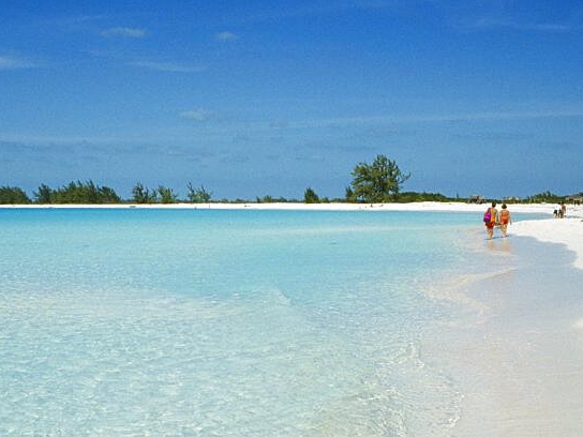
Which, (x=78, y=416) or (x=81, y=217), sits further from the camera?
(x=81, y=217)

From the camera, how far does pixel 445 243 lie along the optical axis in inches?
995

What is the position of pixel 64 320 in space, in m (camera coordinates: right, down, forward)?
(-3.24, 1.46, 9.33)

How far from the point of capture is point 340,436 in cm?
500

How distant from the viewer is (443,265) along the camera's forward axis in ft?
56.4

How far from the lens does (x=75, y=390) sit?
5946mm

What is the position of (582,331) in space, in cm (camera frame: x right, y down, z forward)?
(339, 135, 832)

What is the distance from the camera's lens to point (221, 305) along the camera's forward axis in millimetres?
10720

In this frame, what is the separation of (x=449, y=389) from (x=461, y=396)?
0.80 ft

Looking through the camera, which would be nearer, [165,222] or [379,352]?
[379,352]

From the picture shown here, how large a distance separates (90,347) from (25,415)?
7.85 ft

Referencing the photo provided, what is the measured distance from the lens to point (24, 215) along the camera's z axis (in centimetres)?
7315

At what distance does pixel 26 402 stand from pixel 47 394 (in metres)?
0.25

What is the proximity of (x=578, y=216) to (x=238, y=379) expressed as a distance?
142ft

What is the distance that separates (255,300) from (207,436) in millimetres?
6422

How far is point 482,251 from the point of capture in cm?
2152

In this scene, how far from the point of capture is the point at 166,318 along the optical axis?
9536mm

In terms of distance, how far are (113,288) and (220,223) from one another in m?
36.3

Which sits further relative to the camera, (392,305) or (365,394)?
(392,305)

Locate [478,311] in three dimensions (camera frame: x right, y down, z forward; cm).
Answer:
(271, 138, 1023)

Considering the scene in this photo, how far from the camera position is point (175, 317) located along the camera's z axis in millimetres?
9628

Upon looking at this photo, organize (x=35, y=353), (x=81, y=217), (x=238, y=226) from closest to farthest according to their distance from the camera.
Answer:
(x=35, y=353) < (x=238, y=226) < (x=81, y=217)

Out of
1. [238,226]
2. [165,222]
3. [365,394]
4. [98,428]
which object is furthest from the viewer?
[165,222]
